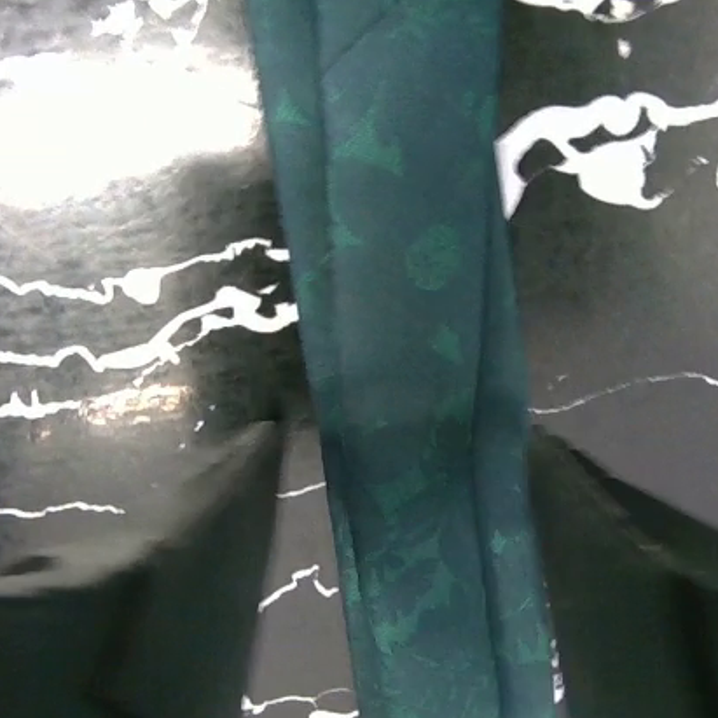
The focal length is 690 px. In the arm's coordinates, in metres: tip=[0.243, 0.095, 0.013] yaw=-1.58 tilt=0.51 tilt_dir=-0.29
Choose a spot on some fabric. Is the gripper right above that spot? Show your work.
Fabric: pixel (372, 13)
Where the gripper would land: (400, 437)
Gap right in the picture ≈ -0.005 m
Gap up in the picture ≈ 0.083 m
Picture right, in the arm's axes = (cos(yaw), sin(yaw)) = (cos(-1.58), sin(-1.58)) = (-0.009, -1.000)
Picture up, in the arm's axes = (-sin(yaw), cos(yaw)) = (1.000, -0.009)
Move = gap right · picture right + gap up · picture up = -0.005 · (-0.009, -1.000) + 0.083 · (1.000, -0.009) = (0.083, 0.004) m
Target = tip + move = (0.243, 0.095) + (0.083, 0.004) = (0.326, 0.099) m
Length of the move = √(0.083² + 0.004²) = 0.083 m
Lined up (within 0.02 m)? 0.083 ≥ 0.02, so no
